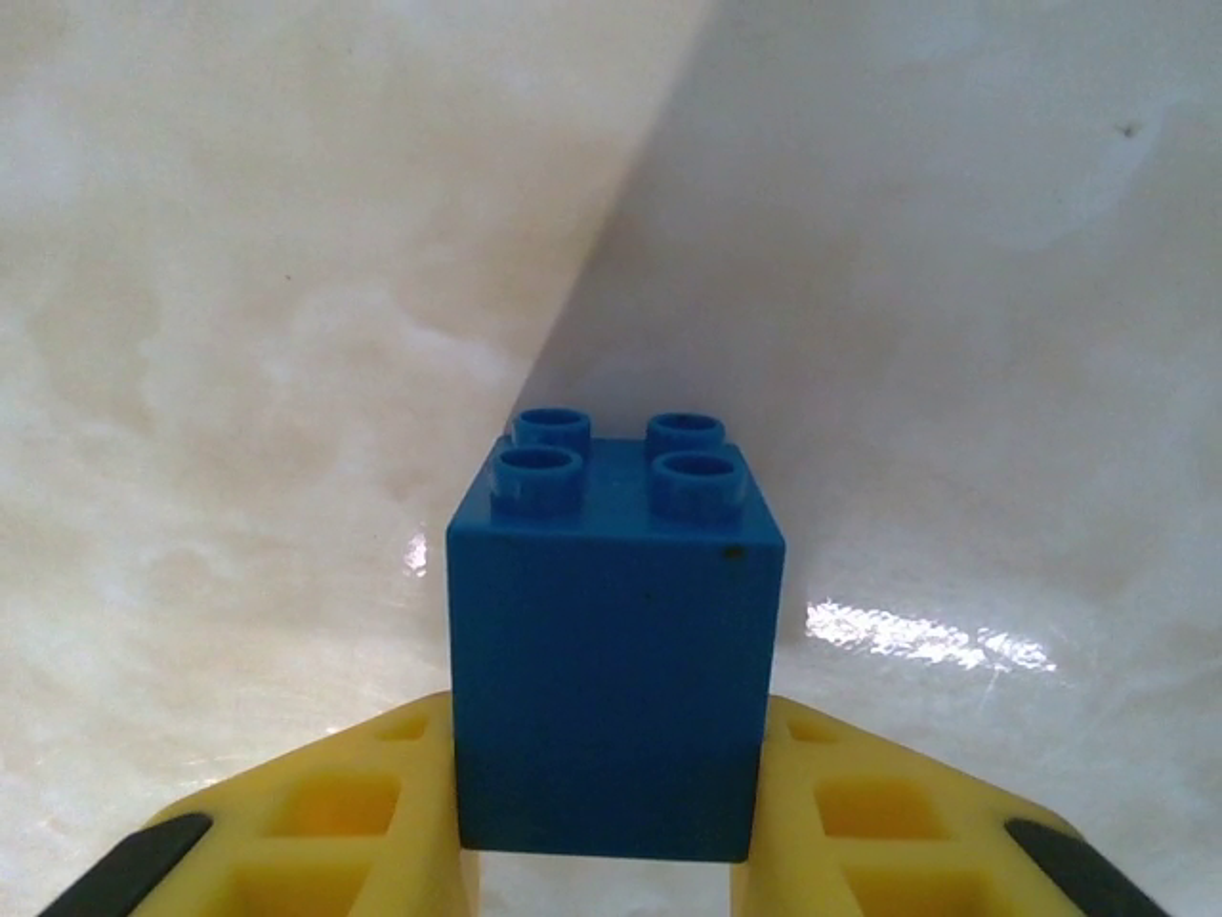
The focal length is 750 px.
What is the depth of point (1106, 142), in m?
0.086
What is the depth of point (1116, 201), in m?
0.088
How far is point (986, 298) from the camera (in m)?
0.092
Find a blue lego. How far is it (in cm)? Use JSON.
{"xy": [613, 568], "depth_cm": 6.9}
